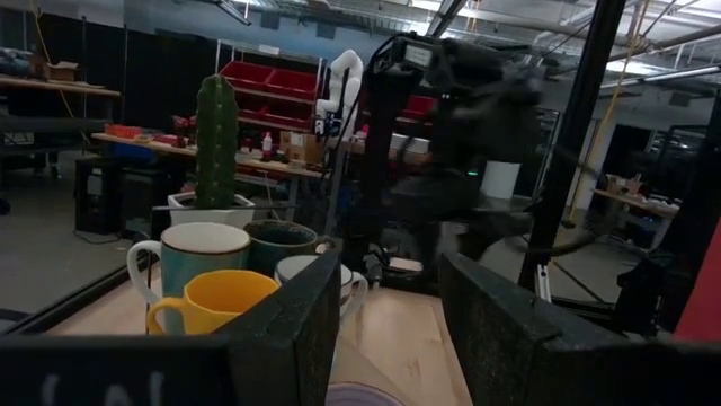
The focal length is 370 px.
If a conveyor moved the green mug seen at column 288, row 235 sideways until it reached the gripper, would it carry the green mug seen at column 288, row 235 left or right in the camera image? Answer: right
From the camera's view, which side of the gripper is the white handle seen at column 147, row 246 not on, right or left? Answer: right
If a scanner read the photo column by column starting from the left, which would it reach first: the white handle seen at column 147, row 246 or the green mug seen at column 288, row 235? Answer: the white handle
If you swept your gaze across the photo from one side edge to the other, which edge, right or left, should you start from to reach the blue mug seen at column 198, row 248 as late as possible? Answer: right
